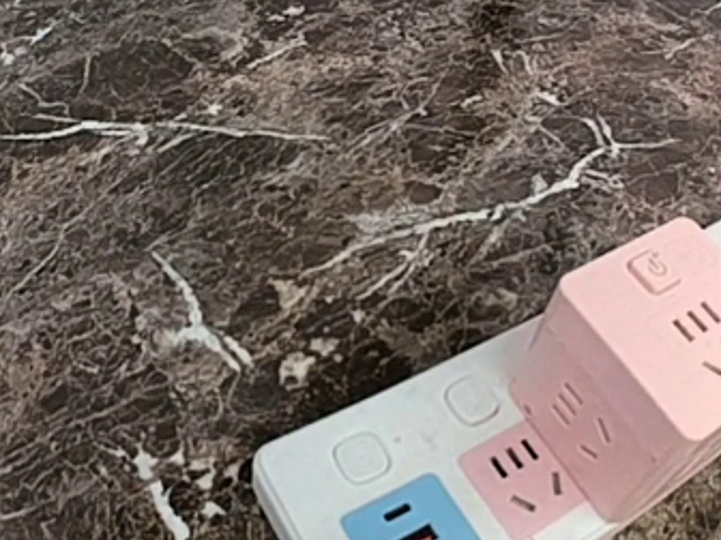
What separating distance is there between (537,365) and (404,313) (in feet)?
0.290

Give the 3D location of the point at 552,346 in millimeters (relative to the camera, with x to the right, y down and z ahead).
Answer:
(55, 22, 204)

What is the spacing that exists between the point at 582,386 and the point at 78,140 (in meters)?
0.272

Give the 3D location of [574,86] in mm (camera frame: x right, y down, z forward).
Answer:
(125, -107, 408)

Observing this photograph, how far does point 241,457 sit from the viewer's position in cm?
24.9

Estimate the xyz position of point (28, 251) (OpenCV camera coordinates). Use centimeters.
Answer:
(-14.5, -0.8, 30.0)

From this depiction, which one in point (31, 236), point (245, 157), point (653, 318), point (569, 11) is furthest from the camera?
point (569, 11)

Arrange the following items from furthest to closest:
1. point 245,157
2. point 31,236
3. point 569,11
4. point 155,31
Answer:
point 569,11 > point 155,31 > point 245,157 > point 31,236

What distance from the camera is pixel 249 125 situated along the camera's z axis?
36.3 centimetres

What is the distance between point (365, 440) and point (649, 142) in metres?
0.254

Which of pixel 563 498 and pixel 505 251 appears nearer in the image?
pixel 563 498

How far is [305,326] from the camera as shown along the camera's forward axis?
28.7 centimetres

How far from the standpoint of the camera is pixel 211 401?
0.262 meters

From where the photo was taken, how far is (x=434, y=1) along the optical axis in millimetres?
457

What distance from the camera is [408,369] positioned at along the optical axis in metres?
0.278

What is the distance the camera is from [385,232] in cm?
32.2

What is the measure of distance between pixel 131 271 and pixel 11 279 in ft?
0.176

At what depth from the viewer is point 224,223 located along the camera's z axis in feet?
1.045

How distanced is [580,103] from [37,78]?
1.008ft

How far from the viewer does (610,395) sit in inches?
7.41

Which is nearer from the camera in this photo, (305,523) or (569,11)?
(305,523)

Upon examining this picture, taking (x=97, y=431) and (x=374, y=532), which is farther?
(x=97, y=431)

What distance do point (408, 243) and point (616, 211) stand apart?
108 millimetres
